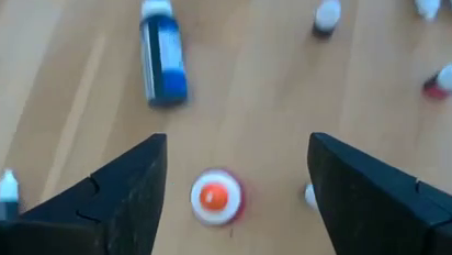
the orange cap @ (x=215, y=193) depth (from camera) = 19.0 centimeters
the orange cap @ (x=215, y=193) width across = 1.5 centimeters
